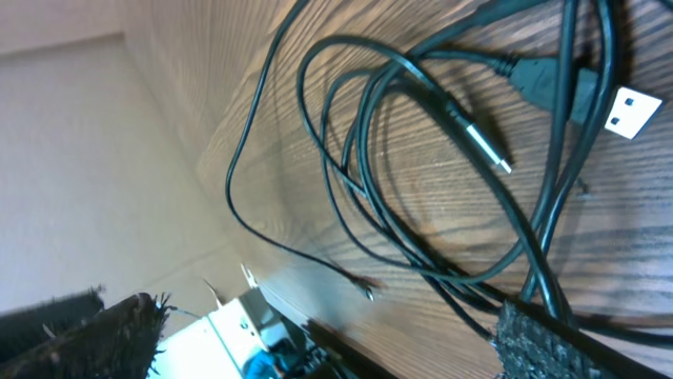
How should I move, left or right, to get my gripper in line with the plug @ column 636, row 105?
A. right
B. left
A. right
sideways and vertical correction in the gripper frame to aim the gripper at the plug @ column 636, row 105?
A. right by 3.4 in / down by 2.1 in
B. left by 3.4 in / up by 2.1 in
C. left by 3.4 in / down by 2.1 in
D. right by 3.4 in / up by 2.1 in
D. right by 3.4 in / up by 2.1 in
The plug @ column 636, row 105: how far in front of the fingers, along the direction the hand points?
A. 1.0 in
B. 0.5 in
A. 1.0 in
